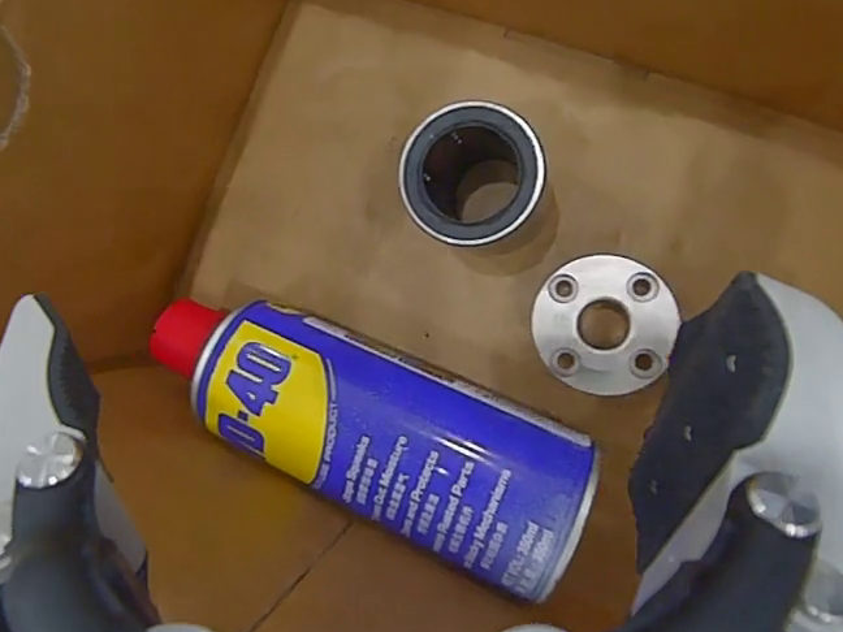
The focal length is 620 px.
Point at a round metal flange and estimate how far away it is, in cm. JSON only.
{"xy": [605, 317], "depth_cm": 25.0}
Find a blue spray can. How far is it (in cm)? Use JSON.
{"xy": [449, 464], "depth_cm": 22.2}
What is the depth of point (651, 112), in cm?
26.2
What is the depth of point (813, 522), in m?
0.066
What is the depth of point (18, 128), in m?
0.214
